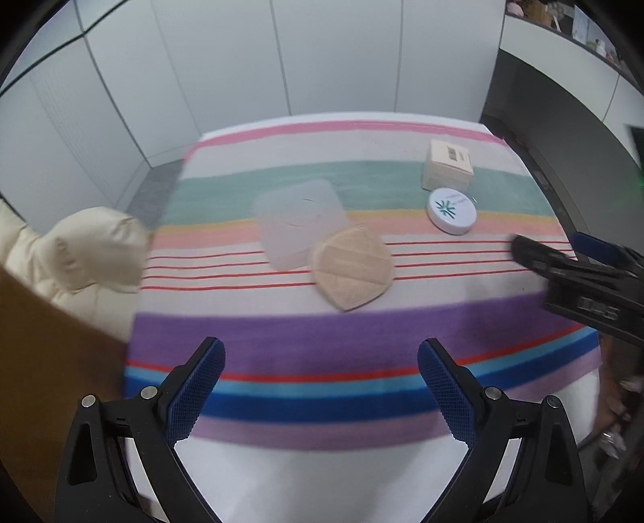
<question>the depth at the point at (322,404) in meters?</question>
<answer>Around 0.171 m.</answer>
<question>Has the point at (296,219) got more than 0.5 m of space between it and the camera? (yes/no)</question>
<answer>no</answer>
<question>Note to self: check how much farther the point at (122,169) is from the camera than the point at (301,248). Answer in meters.</question>
<answer>Around 0.704 m deeper.</answer>
<question>What's the z-distance of the point at (376,257) from the camera in meters?</question>
<answer>Somewhere near 0.195 m.</answer>
<question>What depth would a depth sensor at the camera report for the point at (200,156) in meters?</question>
<answer>Roughly 0.327 m.</answer>
<question>Say how far the point at (296,219) is from the point at (322,404). Answer in meters.</question>
<answer>Around 0.159 m, point to point.</answer>
<question>the depth at the point at (254,114) in meters?</question>
<answer>Somewhere near 0.937 m.</answer>
